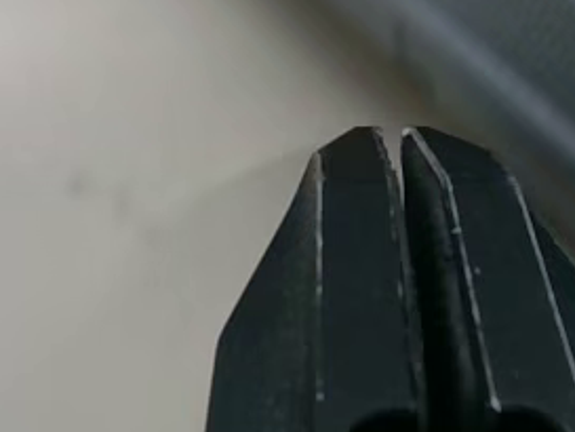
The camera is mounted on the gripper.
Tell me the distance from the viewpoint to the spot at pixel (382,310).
6.2 cm, roughly.
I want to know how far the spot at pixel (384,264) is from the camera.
I'd say 6.5 cm.
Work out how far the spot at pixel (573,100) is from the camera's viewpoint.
That's 7.5 cm.
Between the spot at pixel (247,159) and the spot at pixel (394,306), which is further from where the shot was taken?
I think the spot at pixel (247,159).
